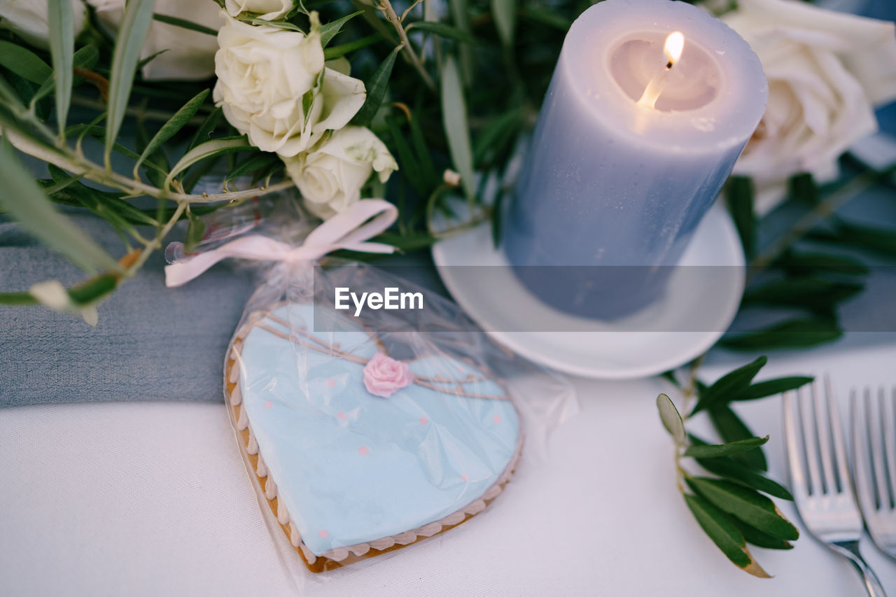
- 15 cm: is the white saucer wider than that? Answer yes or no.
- No
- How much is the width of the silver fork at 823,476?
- About 2.0 cm, judging by the image.
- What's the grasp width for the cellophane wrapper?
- I'd say 9.1 cm.
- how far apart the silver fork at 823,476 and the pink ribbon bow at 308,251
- The distance is about 19.0 cm.
